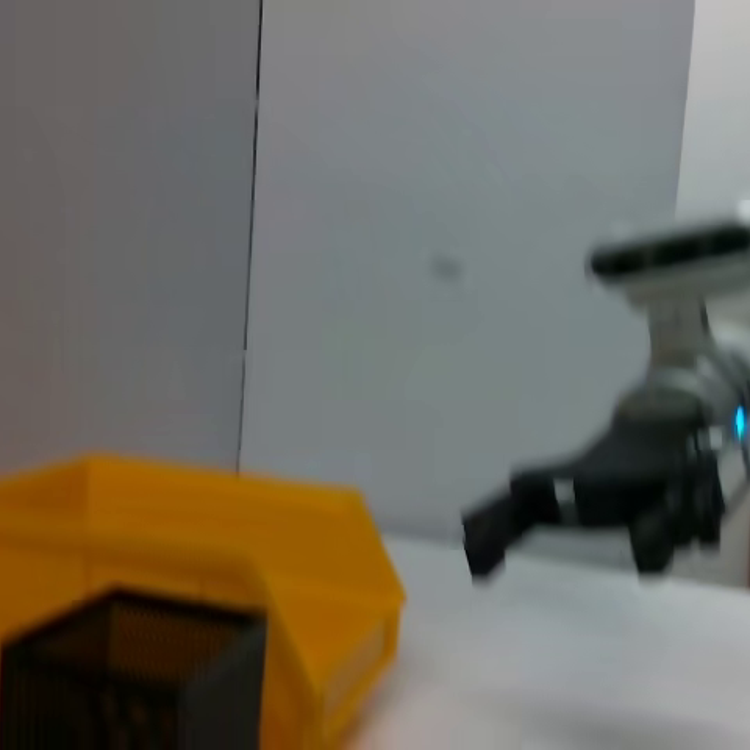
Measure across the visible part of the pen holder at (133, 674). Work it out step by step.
True size ≈ 9.4 cm
Edges: (0, 670), (263, 670)
Apparent size = 263 - 0 = 263 px
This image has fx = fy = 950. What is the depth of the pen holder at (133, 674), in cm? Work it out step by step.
Distance from the camera = focal length × true size / apparent size = 950 × 9.4 / 263 = 34.0 cm
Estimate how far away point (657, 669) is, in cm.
62.5
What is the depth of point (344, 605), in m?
0.549
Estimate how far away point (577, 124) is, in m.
0.852
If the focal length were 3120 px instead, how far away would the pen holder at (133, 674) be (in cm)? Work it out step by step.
Distance from the camera = focal length × true size / apparent size = 3120 × 9.4 / 263 = 111.5 cm
